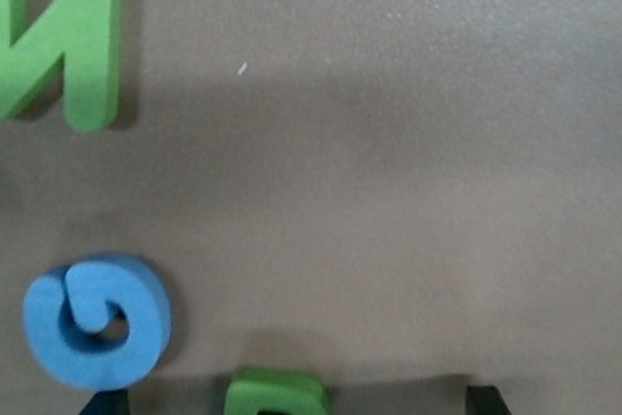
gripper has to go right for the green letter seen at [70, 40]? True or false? false
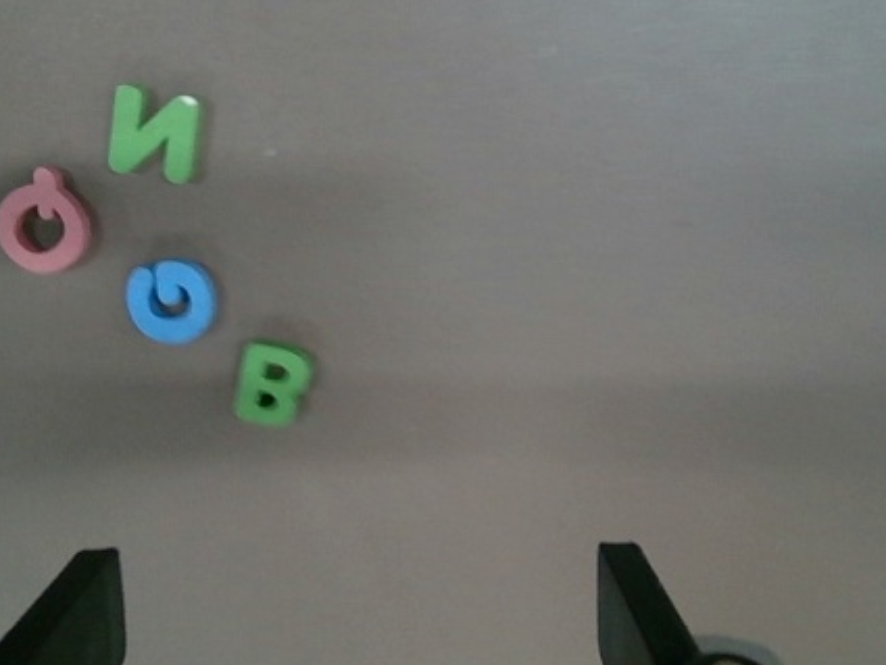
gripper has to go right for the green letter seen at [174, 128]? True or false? false
